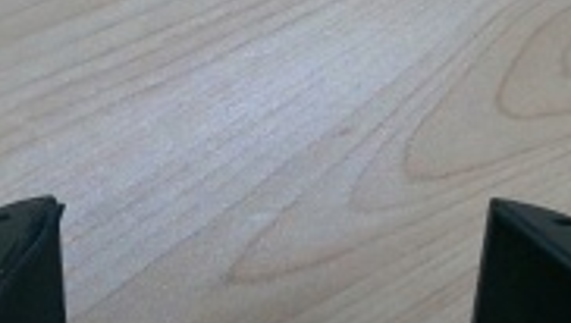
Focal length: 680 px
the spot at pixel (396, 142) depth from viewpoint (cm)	15.6
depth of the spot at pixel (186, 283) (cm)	13.3
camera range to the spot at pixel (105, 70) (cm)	15.3
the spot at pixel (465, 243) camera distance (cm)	14.8
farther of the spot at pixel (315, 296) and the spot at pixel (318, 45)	spot at pixel (318, 45)
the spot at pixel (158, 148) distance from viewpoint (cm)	14.6
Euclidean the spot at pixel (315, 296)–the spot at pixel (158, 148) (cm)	4.6
